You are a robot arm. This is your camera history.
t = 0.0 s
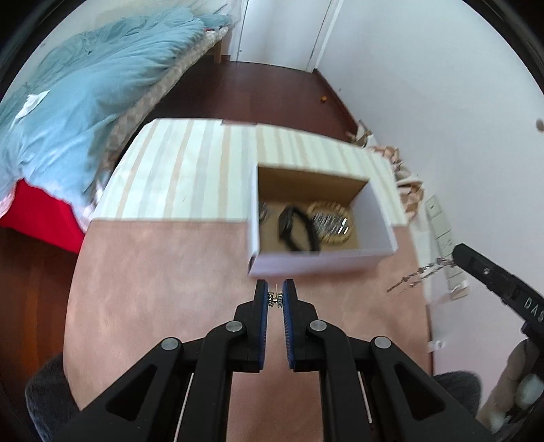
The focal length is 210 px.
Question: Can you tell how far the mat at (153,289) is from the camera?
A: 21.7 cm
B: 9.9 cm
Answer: A: 21.7 cm

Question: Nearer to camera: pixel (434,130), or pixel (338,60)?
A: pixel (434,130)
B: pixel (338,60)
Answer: A: pixel (434,130)

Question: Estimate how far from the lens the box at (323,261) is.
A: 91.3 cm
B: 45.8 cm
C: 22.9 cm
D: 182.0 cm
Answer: C: 22.9 cm

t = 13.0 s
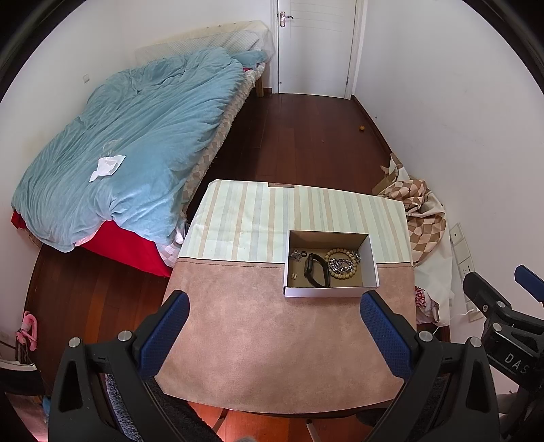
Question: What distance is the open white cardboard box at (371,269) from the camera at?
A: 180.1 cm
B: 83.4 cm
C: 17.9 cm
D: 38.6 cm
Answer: D: 38.6 cm

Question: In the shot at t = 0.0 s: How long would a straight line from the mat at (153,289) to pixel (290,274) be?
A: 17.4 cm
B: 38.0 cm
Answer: A: 17.4 cm

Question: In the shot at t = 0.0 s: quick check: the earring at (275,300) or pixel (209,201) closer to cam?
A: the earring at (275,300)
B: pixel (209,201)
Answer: A: the earring at (275,300)

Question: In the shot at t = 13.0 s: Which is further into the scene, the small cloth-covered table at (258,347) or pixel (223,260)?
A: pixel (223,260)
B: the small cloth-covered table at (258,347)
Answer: A: pixel (223,260)

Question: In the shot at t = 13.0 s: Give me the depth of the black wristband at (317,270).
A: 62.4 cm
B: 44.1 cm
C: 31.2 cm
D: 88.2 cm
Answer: B: 44.1 cm

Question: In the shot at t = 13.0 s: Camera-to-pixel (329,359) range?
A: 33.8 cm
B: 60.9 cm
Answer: A: 33.8 cm

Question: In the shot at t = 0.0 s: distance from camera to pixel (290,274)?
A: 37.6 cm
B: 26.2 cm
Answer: B: 26.2 cm

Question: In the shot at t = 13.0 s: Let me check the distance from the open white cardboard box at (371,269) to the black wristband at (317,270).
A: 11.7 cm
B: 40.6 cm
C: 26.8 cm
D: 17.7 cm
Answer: A: 11.7 cm

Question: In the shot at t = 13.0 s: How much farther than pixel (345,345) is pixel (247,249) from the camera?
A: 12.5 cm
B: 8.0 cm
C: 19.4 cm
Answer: A: 12.5 cm

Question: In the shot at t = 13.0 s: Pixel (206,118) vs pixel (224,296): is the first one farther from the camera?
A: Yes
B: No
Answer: A: Yes

